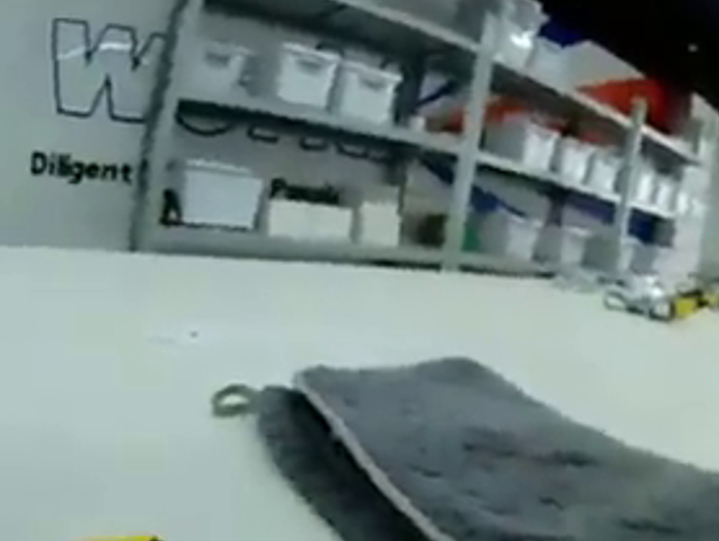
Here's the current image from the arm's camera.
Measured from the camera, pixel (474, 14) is 9.6 ft away.
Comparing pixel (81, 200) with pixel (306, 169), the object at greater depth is pixel (306, 169).
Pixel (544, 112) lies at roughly 12.3 ft from the camera.
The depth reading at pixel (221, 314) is 2.1 ft.
